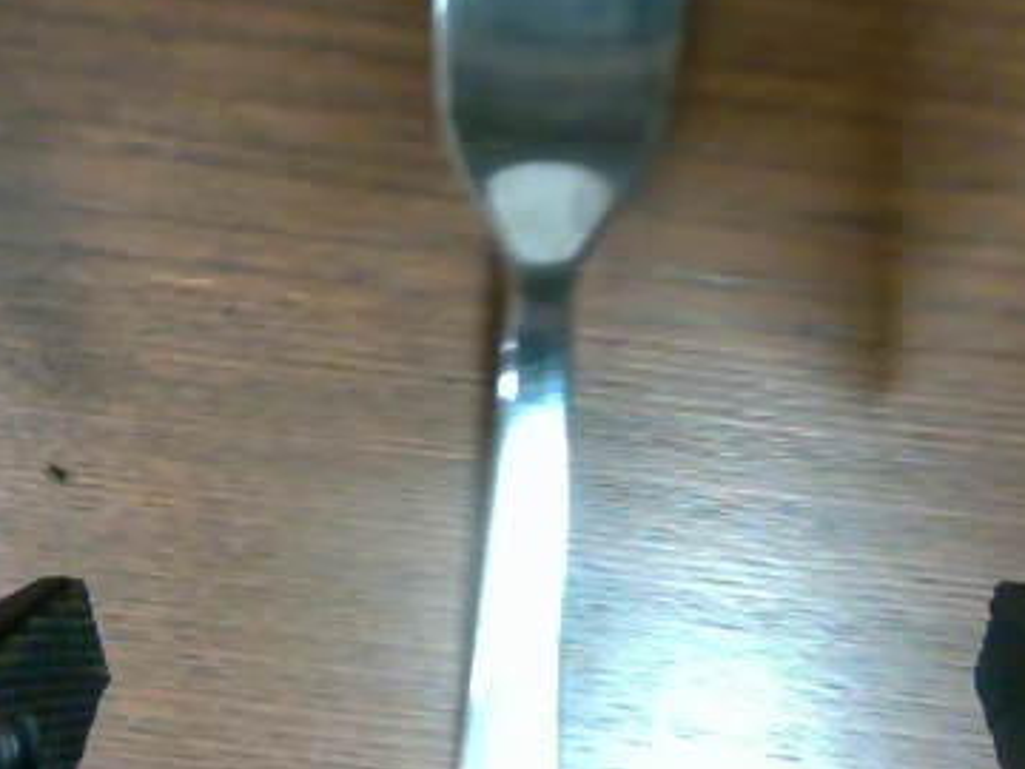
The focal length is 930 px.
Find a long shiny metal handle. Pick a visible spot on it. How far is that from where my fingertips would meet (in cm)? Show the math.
Where the fingertips would meet: pixel (527, 626), depth ≈ 9.5 cm
Long shiny metal handle: pixel (511, 719), depth ≈ 12.9 cm
Forward = object depth - fingertip depth = 12.9 - 9.5 = 3.4 cm
Right of the fingertips ≈ -0.2 cm
Down from the fingertips ≈ 2.6 cm
Total distance = √(forward² + right² + down²) = √(3.4² + (-0.2)² + 2.6²) = 4.3 cm
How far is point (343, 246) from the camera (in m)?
0.11
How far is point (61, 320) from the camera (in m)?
0.11
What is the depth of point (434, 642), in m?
0.13
